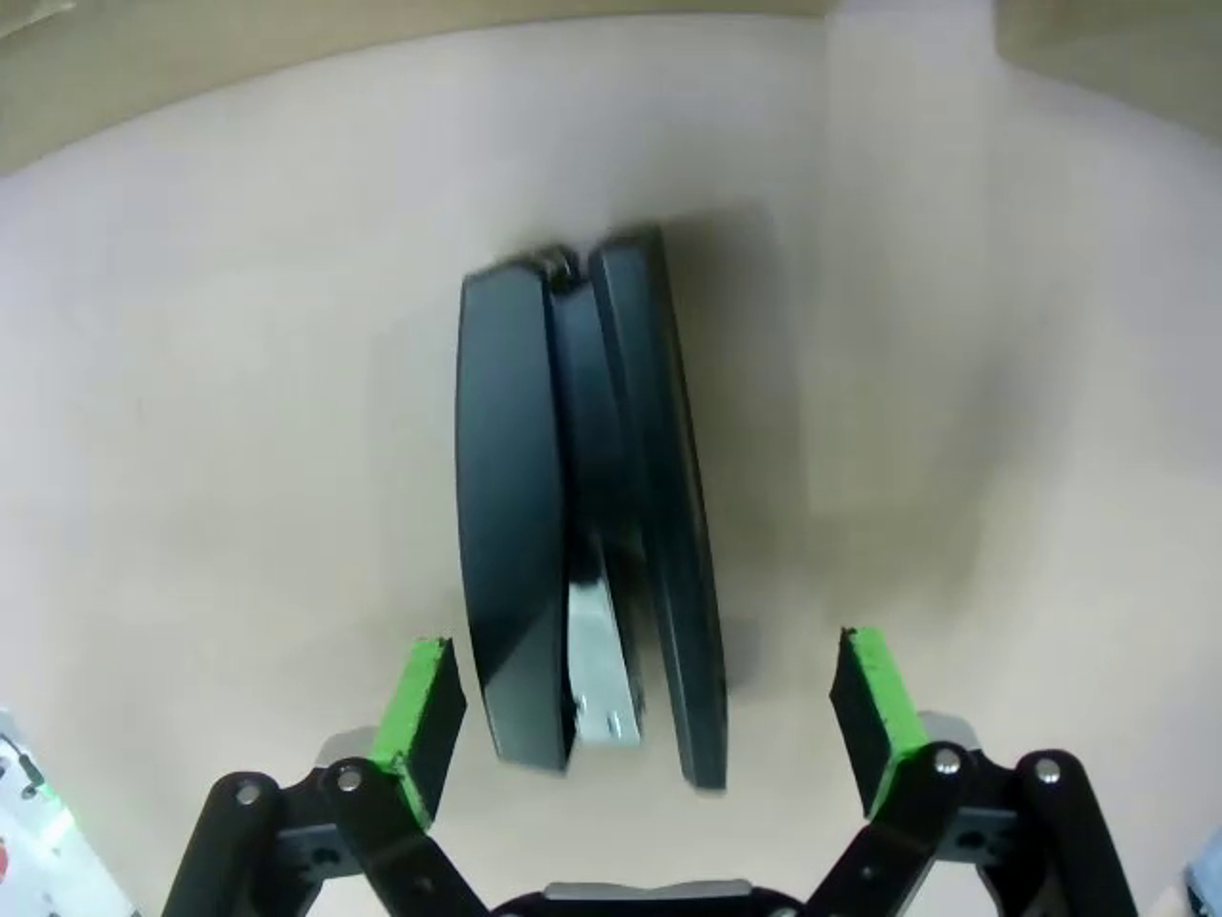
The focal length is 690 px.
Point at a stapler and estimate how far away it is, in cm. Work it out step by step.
Location: (575, 449)
Opposite edges: (461, 537), (703, 506)
Size in pixels = sqrt((703 - 461)^2 + (537 - 506)^2) = 244 px
Real size: about 4.6 cm
Depth = focal length * real size / size in pixels = 690 * 4.6 / 244 = 13.0 cm
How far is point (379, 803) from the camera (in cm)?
8.8
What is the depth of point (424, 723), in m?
0.115
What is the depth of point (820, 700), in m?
0.174
